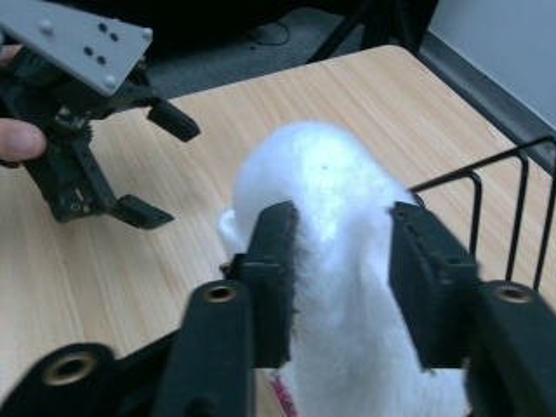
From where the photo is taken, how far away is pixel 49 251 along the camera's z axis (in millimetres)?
332

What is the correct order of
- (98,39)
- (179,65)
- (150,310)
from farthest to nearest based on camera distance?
(179,65) → (150,310) → (98,39)

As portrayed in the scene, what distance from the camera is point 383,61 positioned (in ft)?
1.697

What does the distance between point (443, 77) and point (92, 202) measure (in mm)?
1603

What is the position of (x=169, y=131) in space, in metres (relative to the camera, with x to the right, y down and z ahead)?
(-0.094, -0.068, 0.341)

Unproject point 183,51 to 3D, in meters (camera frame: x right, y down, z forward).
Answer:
(-0.390, -0.656, 1.608)

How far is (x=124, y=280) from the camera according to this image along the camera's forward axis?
0.317 metres

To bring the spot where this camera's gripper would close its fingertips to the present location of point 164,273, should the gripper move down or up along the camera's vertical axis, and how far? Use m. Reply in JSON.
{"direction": "down", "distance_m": 0.047}

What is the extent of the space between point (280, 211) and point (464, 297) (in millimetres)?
49

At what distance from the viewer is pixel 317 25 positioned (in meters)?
1.778

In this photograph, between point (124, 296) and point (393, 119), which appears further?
point (393, 119)

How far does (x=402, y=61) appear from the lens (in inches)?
20.46

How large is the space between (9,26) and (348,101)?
34.6 cm

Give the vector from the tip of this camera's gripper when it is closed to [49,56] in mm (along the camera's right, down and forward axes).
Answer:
(-139, -87, 98)

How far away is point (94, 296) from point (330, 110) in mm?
312

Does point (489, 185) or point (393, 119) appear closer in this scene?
point (489, 185)

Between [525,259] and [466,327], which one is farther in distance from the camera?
[525,259]

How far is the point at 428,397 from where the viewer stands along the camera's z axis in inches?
4.99

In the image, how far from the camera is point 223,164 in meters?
0.396

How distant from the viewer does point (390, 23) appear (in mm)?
1364

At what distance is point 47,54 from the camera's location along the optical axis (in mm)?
208

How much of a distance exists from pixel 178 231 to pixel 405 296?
0.285 metres

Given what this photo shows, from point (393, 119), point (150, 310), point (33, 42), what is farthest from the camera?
point (393, 119)

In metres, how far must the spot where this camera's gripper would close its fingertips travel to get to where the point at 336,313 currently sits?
0.024

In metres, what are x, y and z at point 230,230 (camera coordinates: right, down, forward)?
(-0.032, 0.015, 0.263)

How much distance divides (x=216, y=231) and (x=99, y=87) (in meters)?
0.158

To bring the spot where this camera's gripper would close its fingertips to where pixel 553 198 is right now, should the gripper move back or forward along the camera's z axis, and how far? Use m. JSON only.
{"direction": "forward", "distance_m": 0.075}
